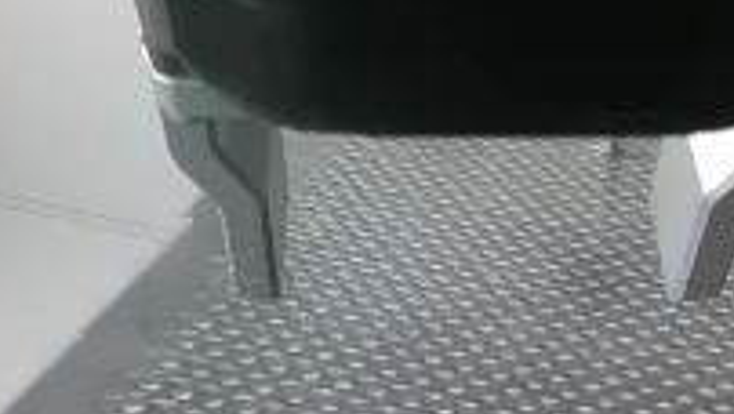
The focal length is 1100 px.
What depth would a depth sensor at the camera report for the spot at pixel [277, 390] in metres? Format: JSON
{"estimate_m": 0.62}
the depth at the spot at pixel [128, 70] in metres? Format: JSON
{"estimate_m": 1.89}
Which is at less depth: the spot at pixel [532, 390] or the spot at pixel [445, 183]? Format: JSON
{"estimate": "spot at pixel [532, 390]"}
